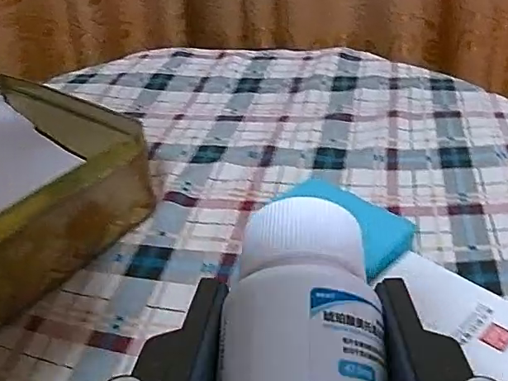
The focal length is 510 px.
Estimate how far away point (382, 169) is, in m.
0.312
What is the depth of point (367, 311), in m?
0.097
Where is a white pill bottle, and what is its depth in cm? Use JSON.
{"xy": [302, 362], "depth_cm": 8.5}
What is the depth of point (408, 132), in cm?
34.7
